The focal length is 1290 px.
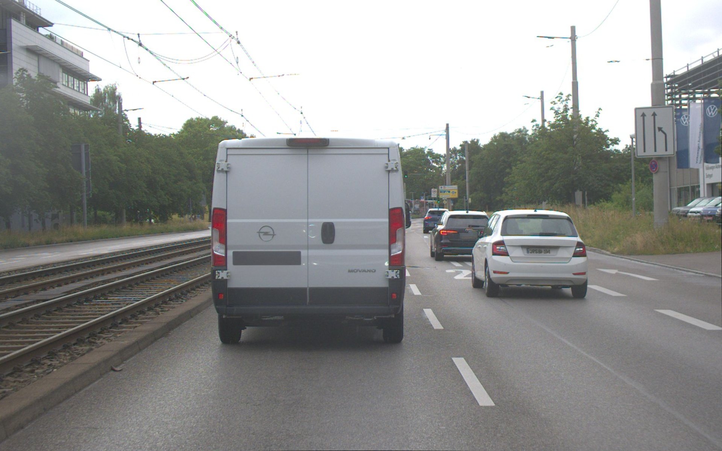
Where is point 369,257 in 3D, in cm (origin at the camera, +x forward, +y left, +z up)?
(1262, -10, -35)

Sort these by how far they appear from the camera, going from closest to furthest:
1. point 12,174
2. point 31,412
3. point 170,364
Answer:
point 31,412 → point 170,364 → point 12,174

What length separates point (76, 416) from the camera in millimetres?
9244

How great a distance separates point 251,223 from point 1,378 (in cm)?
282

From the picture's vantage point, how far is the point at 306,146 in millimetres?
12609

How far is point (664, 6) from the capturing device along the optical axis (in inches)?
1620

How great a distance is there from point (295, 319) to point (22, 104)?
212ft

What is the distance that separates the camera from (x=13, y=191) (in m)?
72.6

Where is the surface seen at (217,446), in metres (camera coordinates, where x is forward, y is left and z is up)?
(8.17, 0.89, -1.42)

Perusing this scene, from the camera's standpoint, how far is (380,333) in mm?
13141

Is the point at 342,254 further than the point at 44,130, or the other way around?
the point at 44,130

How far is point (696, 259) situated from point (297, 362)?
24.2 meters

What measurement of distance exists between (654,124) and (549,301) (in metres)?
22.5

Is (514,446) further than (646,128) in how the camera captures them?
No

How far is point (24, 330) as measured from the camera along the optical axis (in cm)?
1643

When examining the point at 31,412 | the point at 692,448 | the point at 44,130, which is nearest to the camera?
the point at 692,448

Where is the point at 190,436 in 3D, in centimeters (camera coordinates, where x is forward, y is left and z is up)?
(842, 110, -140)

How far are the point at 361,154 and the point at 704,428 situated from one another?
16.1 ft

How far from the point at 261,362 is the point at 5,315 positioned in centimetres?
694

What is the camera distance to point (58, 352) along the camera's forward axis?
43.0 feet

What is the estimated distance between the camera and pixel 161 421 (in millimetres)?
9110

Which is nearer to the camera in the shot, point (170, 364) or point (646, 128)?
point (170, 364)

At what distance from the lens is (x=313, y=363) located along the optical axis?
12.4m
